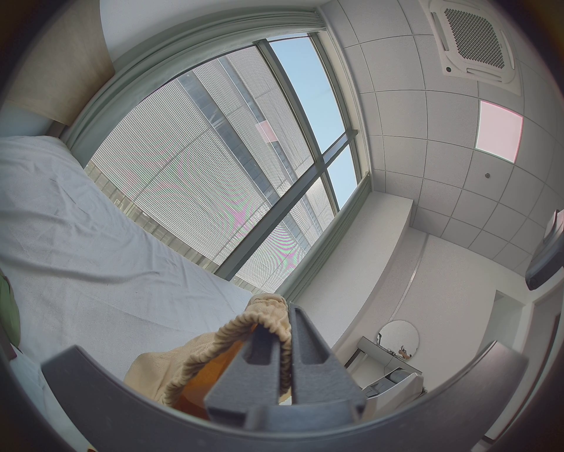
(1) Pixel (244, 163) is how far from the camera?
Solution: 122.0 centimetres
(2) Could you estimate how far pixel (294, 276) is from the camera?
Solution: 179.9 centimetres
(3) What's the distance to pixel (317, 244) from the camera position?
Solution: 194.5 centimetres
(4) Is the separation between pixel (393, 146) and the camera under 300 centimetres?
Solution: Yes
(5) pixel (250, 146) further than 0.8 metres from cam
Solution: Yes
